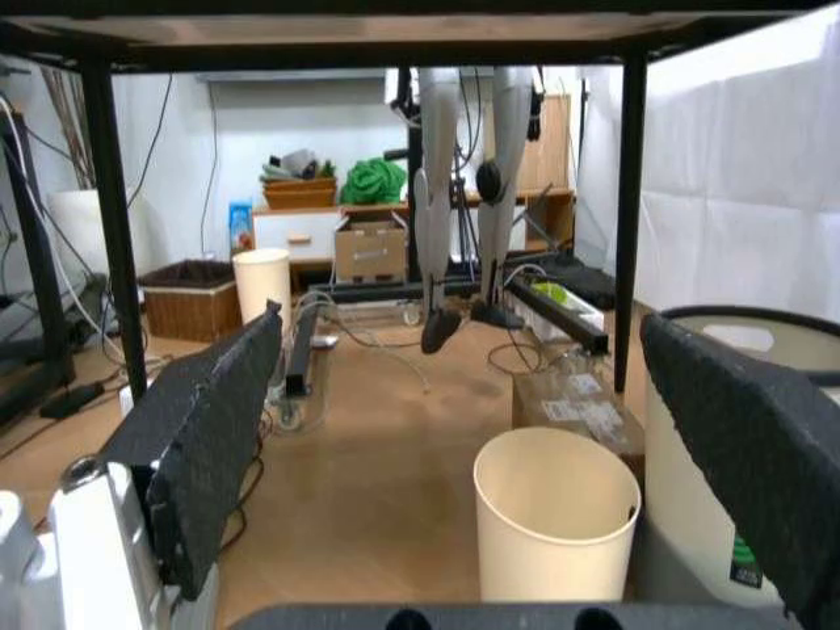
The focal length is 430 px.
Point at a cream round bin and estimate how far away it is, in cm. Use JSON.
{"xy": [558, 502], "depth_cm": 69.3}
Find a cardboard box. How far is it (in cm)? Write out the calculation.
Pixel: (369, 246)
Edge pixels: (336, 251), (406, 249)
Apparent span = sqrt((406 - 336)^2 + (251 - 249)^2) = 70 px
Real span: about 34.4 cm
Depth = focal length * real span / apparent span = 430 * 34.4 / 70 = 211.3 cm
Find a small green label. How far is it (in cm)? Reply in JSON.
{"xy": [744, 571], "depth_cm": 45.2}
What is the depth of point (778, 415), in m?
0.08
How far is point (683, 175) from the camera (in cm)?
163.0
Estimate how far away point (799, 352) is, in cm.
52.6
